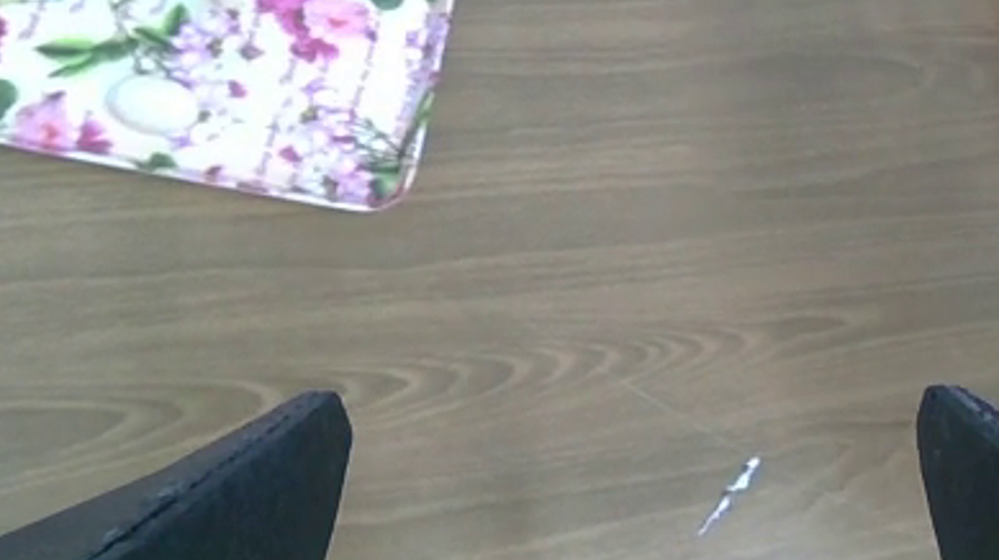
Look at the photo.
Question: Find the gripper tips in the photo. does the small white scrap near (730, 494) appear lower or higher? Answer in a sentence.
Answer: The small white scrap near (730, 494) is lower in the photo.

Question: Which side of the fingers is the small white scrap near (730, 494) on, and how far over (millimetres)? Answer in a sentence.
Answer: The left/right displacement of the small white scrap near (730, 494) relative to the tool tip is 45mm to the right.

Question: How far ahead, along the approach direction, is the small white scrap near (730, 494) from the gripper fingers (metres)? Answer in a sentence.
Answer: Looking down the gripper's axis, the fingertips are behind the small white scrap near (730, 494) by 0.148m.

